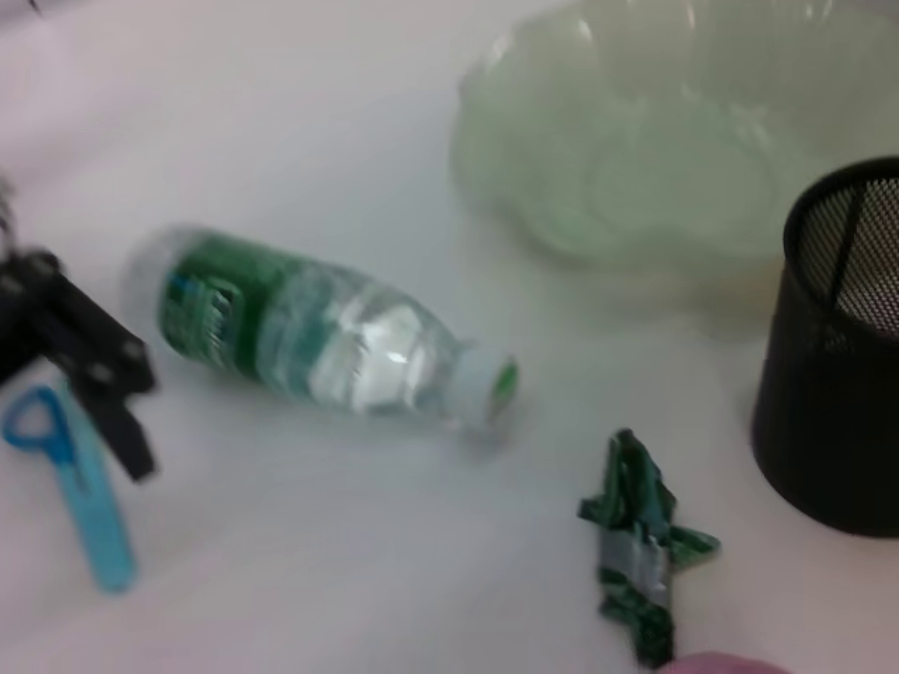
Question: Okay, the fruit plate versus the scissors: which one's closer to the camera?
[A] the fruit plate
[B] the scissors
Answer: [B]

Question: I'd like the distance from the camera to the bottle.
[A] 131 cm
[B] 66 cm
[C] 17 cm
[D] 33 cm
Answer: [D]

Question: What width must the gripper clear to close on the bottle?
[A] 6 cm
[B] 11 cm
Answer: [A]

